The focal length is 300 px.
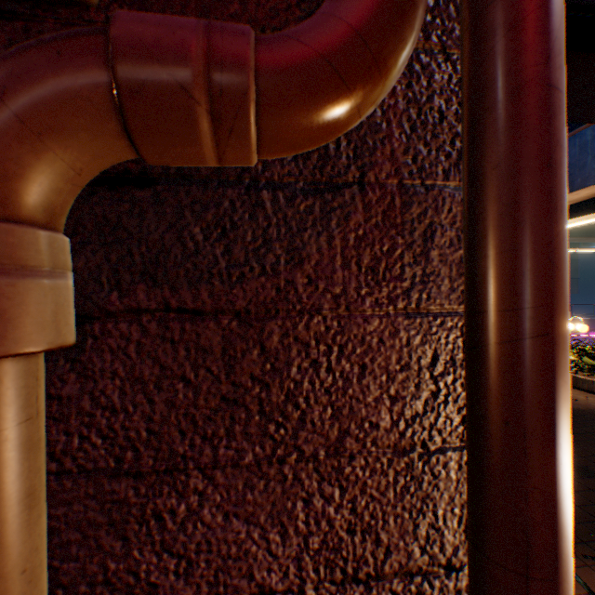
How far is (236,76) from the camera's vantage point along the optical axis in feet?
1.70

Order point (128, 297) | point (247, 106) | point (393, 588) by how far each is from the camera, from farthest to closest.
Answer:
point (393, 588), point (128, 297), point (247, 106)

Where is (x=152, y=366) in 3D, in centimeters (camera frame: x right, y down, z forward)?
(-40, 19, 82)

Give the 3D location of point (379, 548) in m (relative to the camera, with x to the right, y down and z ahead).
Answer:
(0.25, 0.75, 0.89)

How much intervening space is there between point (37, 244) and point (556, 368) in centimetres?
102

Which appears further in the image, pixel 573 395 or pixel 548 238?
pixel 573 395

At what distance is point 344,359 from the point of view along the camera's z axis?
0.88 meters

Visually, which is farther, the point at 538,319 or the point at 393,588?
the point at 393,588

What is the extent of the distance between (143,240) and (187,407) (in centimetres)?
48

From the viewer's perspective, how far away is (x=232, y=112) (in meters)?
0.54

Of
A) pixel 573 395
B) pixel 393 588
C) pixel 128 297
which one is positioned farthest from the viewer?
pixel 573 395

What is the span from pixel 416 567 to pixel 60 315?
118cm

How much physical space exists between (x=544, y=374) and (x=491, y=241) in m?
0.28

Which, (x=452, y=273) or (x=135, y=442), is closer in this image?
(x=135, y=442)

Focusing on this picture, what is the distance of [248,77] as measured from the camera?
1.72 ft

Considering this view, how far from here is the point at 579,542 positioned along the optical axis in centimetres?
369

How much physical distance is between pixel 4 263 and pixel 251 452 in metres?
0.71

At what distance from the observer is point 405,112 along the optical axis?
2.96 ft

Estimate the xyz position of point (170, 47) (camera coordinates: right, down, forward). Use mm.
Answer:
(-212, -418, 498)

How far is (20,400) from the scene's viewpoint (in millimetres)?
536

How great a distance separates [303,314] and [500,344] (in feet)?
1.56

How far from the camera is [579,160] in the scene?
10.7 meters

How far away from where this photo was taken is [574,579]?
3.21 m
